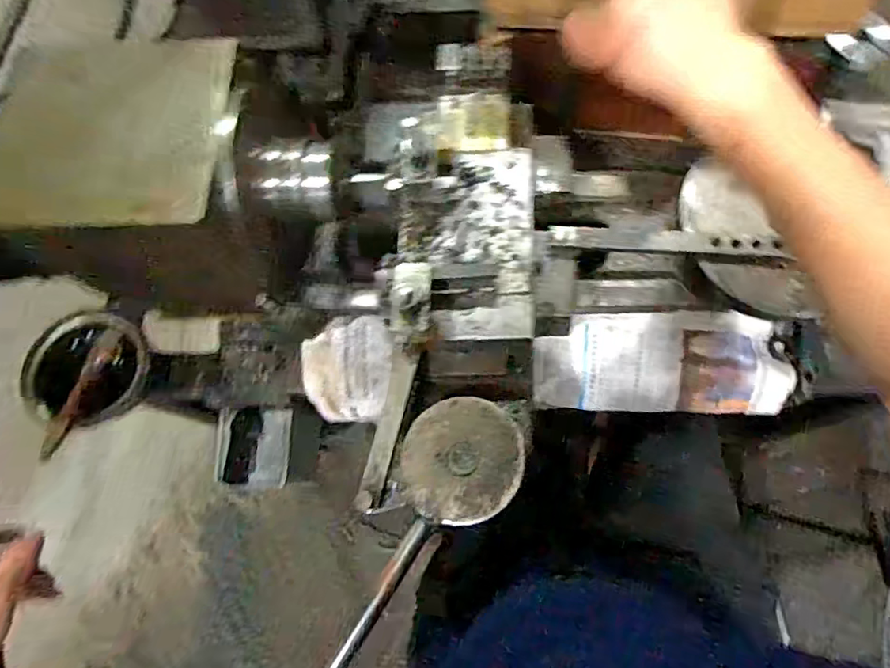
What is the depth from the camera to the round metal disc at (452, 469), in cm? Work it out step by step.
Edge pixels: (395, 467), (525, 467)
Actual size across the line of sight ≈ 10.5 cm
Size in the image = 525 − 395 = 130 px
Focal length ≈ 580 px
Depth = focal length × actual size / size in the image = 580 × 10.5 / 130 = 46.8 cm
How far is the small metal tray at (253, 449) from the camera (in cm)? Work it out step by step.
Edge pixels: (252, 409), (252, 488)
Actual size across the line of sight ≈ 9.5 cm
Size in the image = 488 − 409 = 79 px
Depth = focal length × actual size / size in the image = 580 × 9.5 / 79 = 69.7 cm
